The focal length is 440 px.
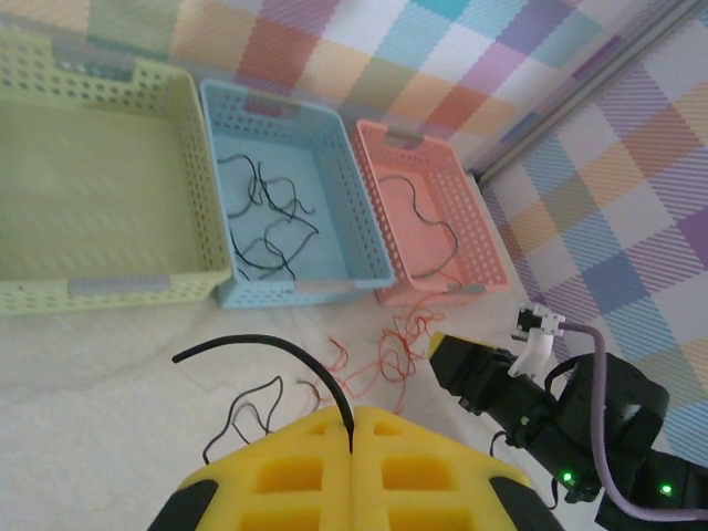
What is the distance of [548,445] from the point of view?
0.387 meters

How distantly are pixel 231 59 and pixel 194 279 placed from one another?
328 millimetres

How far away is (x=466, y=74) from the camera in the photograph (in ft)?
2.325

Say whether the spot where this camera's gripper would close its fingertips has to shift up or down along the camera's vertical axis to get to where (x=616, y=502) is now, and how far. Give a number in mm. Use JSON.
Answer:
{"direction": "down", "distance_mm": 144}

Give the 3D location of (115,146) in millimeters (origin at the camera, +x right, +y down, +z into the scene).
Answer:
(-281, -146, 522)

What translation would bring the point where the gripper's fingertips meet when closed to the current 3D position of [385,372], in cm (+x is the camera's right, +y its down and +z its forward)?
(4.9, 10.4, 48.0)

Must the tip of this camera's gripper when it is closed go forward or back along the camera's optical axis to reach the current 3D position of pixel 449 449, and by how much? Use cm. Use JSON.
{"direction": "back", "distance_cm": 2.1}

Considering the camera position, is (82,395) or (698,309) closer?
(82,395)

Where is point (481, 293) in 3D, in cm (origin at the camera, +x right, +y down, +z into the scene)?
(19.5, 3.9, 63.1)

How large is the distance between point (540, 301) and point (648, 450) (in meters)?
0.547

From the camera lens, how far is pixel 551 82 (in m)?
0.782

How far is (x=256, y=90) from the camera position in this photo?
578mm

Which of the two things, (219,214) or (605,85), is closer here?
(219,214)

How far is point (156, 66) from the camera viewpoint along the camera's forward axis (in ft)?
1.679

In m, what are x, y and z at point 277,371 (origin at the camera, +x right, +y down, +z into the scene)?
(-0.081, 0.119, 0.495)

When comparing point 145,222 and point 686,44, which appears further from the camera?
point 686,44

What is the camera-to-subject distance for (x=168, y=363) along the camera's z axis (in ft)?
1.444

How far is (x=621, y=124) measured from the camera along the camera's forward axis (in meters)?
0.762

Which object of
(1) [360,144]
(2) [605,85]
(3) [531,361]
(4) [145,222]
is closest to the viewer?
(3) [531,361]

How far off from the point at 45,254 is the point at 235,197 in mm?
227

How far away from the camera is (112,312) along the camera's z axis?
1.427ft

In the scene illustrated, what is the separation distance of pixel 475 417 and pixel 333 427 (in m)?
0.592

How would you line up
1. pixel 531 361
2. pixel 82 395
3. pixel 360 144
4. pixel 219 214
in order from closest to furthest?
pixel 82 395, pixel 531 361, pixel 219 214, pixel 360 144

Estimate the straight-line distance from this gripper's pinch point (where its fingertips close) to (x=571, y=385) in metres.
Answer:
0.327

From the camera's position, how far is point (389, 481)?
0.072 m

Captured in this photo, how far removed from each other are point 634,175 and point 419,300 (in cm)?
45.9

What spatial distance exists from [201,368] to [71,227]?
202mm
